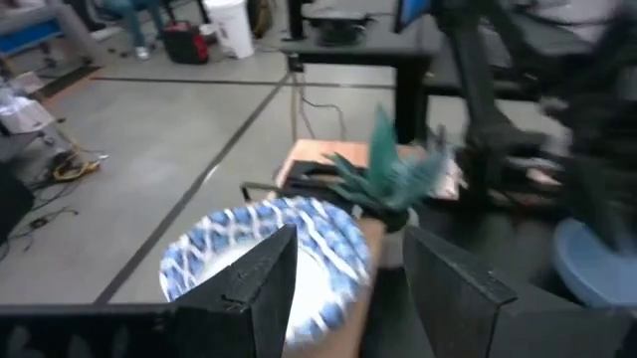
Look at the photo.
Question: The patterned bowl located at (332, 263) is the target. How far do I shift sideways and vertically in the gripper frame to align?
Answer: Right 0.001 m, down 0.136 m

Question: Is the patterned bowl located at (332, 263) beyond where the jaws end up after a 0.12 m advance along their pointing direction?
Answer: Yep

